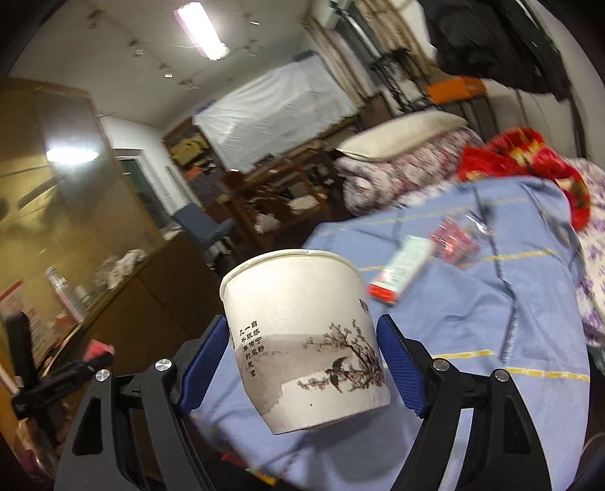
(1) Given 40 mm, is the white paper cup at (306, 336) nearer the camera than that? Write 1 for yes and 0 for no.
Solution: 0
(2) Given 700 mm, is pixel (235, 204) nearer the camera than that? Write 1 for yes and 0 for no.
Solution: 0
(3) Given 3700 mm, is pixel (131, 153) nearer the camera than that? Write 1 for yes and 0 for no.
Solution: 1
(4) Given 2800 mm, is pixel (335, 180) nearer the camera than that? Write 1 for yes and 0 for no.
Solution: 1
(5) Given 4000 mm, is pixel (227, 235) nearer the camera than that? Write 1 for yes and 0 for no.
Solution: 1
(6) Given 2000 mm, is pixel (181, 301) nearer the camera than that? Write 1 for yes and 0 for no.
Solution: 1
